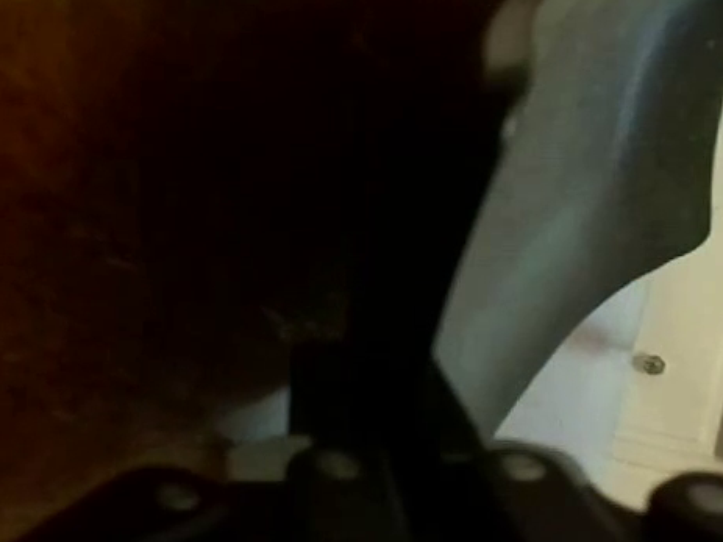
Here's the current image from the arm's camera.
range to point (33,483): 0.169m
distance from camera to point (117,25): 0.169m
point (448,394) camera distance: 0.154m
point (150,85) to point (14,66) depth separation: 0.027m
